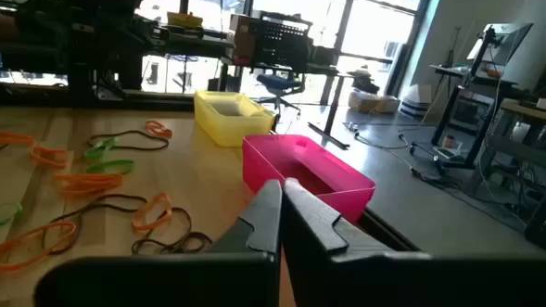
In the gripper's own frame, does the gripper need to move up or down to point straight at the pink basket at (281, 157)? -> Go down.
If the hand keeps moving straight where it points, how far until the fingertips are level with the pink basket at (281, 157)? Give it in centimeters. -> 38.7 cm ahead.
